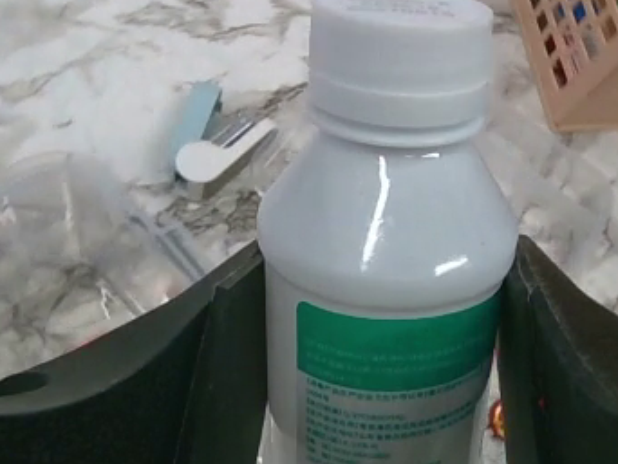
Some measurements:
Looking at the spot at (188, 351) and the spot at (253, 69), the camera sits closer to the spot at (188, 351).
The segment joining the spot at (194, 167) and the spot at (188, 351) has a length of 31.0 cm.
From the viewpoint of this photo, the spot at (562, 284) is 10.8 cm away.
In the comparison between the spot at (427, 441) and the spot at (270, 161), the closer to the camera is the spot at (427, 441).
